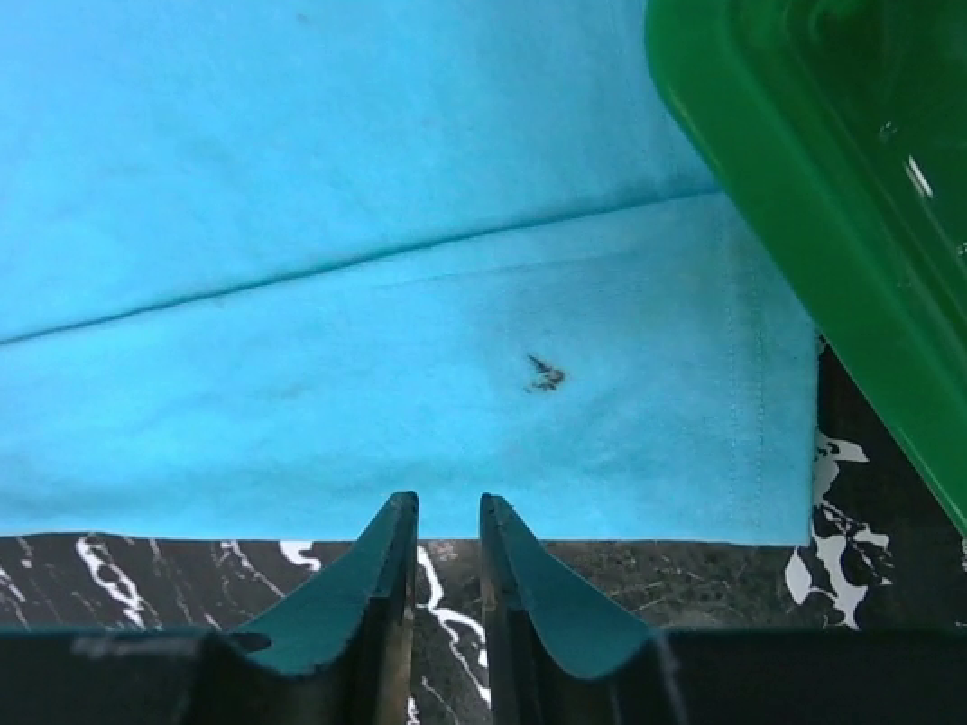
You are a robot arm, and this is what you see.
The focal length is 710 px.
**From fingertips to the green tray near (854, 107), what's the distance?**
117 mm

